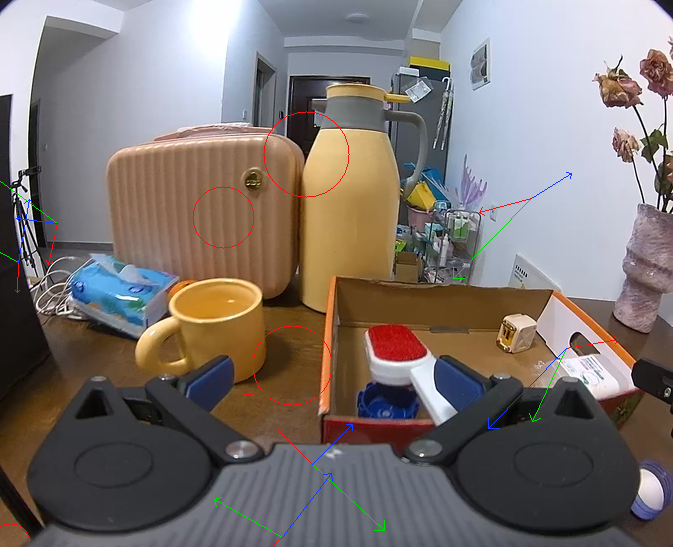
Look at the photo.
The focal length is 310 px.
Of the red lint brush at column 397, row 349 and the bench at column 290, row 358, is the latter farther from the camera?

Yes.

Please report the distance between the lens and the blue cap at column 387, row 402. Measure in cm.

I'd say 25.9 centimetres.

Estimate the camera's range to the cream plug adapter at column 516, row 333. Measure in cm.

Roughly 34.6 centimetres.

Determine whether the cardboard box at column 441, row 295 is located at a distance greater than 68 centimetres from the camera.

No.

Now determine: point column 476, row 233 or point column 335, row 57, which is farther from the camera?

The more distant is point column 335, row 57.

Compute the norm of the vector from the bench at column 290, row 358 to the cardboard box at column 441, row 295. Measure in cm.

I'd say 20.7 centimetres.

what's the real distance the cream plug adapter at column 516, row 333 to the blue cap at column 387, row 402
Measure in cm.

roughly 20.7 centimetres

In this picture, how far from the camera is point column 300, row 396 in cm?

About 29.0 centimetres.

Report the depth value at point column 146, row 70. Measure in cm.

Close to 207.0 centimetres.

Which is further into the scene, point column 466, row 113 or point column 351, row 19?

Point column 351, row 19.

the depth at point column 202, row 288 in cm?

Somewhere near 33.3 centimetres.

